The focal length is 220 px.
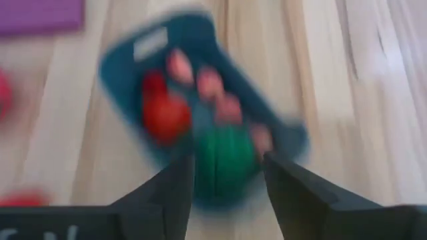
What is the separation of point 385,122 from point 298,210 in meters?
0.22

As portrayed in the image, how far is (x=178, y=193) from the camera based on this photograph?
7.2 cm

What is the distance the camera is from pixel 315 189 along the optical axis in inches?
2.61

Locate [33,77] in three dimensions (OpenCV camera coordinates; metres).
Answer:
(-0.183, -0.046, 0.218)

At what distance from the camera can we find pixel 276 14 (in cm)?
25.9

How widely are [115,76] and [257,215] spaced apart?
170 millimetres

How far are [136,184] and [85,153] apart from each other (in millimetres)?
57

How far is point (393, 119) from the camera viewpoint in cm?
22.8

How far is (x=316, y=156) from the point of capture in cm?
21.2

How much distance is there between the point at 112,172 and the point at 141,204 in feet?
0.52

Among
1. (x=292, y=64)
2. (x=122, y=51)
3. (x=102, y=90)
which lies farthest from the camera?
(x=292, y=64)

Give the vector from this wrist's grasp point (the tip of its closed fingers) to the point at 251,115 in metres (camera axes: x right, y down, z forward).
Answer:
(0.026, -0.024, 0.091)

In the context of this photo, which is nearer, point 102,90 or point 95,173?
point 95,173

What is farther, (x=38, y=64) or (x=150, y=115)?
(x=38, y=64)

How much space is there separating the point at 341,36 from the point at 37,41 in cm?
34.3

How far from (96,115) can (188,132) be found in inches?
3.85

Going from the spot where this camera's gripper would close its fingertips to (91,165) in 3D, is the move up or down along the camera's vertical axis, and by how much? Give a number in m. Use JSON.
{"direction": "down", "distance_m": 0.021}

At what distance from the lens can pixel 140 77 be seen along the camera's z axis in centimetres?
20.1

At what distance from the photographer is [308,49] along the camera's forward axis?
0.810ft

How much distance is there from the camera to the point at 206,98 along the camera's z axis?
0.641 ft

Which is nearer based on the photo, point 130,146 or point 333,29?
point 130,146

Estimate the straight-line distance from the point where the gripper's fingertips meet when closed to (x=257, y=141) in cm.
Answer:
7.5

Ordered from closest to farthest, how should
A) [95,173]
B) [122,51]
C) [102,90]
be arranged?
[122,51], [95,173], [102,90]

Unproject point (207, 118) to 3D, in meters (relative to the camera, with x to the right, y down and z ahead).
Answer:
(-0.004, -0.003, 0.188)

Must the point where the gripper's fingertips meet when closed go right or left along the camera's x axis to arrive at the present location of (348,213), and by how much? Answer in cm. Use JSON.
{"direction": "right", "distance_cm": 2.2}

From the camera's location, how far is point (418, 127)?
0.746 ft

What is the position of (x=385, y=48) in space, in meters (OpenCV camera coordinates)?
(0.207, -0.088, 0.254)
